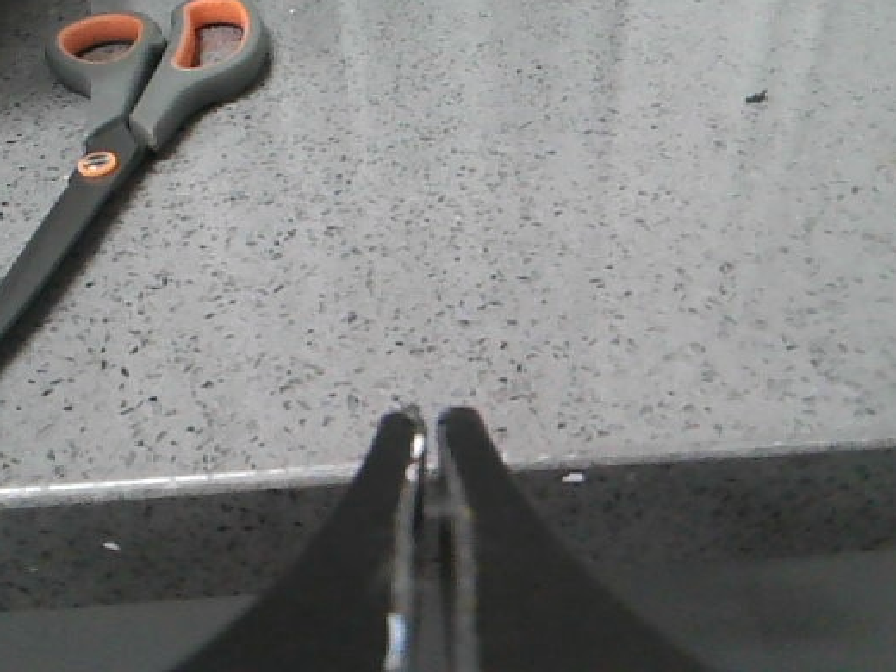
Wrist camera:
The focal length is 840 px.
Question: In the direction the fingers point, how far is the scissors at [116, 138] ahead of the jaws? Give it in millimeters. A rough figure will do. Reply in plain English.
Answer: Depth-wise, along the approach, the scissors at [116, 138] lie in front of the fingers by 150 millimeters.

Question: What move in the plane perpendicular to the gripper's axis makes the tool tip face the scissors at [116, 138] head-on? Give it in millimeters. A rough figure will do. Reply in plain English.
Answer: In the wrist camera view, aligning the jaws with the scissors at [116, 138] takes a move of 92 millimeters left and 11 millimeters up.

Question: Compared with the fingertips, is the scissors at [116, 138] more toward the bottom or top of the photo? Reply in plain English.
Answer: The scissors at [116, 138] is closer to the top edge than the fingertips.

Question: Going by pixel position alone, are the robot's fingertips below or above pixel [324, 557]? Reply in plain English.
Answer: The robot's fingertips appear above pixel [324, 557] in the image.

